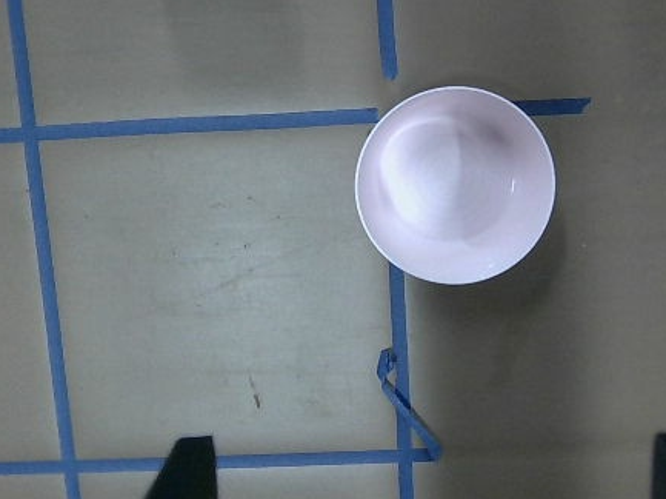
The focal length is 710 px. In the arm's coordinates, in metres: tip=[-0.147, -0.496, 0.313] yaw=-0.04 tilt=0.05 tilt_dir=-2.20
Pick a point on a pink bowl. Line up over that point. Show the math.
Pink bowl: pixel (456, 184)
Spot straight below the gripper: (415, 202)
Gap right in the picture: about 0.027 m
Gap up in the picture: about 0.012 m
Picture right, in the arm's axes = (cos(yaw), sin(yaw)) = (cos(-0.04), sin(-0.04)) = (0.999, -0.040)
Picture up, in the arm's axes = (-sin(yaw), cos(yaw)) = (0.040, 0.999)
Move = gap right * picture right + gap up * picture up = 0.027 * (0.999, -0.040) + 0.012 * (0.040, 0.999) = (0.027, 0.011) m
Goal = tip + move = (-0.147, -0.496) + (0.027, 0.011) = (-0.120, -0.485) m
Distance to move = sqrt(0.027^2 + 0.011^2) = 0.029 m
Lined up before the move (within 0.02 m)? 0.029 >= 0.02, so no
